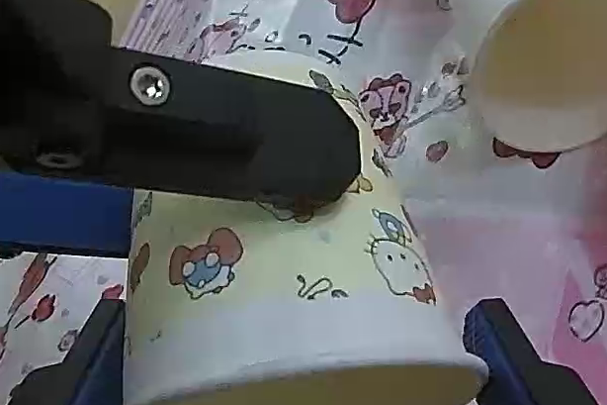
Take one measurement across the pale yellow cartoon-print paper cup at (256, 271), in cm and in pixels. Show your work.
Real size ~ 5.2 cm
Edges: (126, 334), (400, 203)
Size in the image = sqrt((400 - 126)**2 + (334 - 203)**2) = 304 px
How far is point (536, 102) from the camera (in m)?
0.19
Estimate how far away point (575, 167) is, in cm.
20.0
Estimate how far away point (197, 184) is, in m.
0.08
